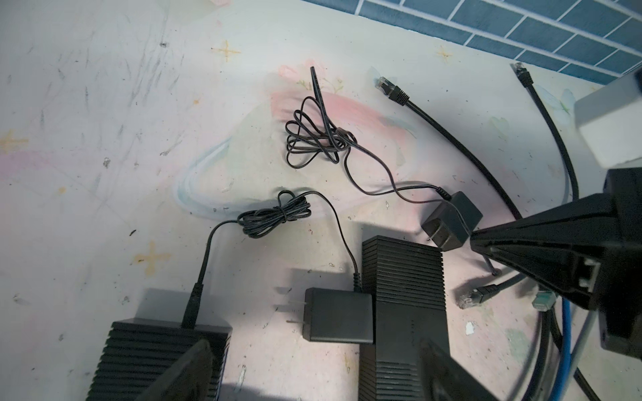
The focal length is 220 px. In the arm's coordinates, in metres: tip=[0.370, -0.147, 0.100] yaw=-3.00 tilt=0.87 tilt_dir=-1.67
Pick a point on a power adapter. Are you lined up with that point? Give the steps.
Power adapter: pixel (337, 312)
Where the gripper would land, going straight down: (278, 332)
Error right in the picture ≈ 0.039 m
Error up in the picture ≈ 0.013 m
Picture right, in the arm's axes = (cos(yaw), sin(yaw)) = (cos(-3.00), sin(-3.00)) = (-0.990, -0.141)
Picture up, in the arm's axes = (-sin(yaw), cos(yaw)) = (0.141, -0.990)
Move = error right × picture right + error up × picture up = 0.039 × (-0.990, -0.141) + 0.013 × (0.141, -0.990) = (-0.037, -0.018) m
Goal = tip + move = (0.370, -0.147) + (-0.037, -0.018) = (0.333, -0.165) m
Distance to move = √((-0.037)² + (-0.018)²) = 0.041 m
Lined up (within 0.02 m)? 0.041 ≥ 0.02, so no
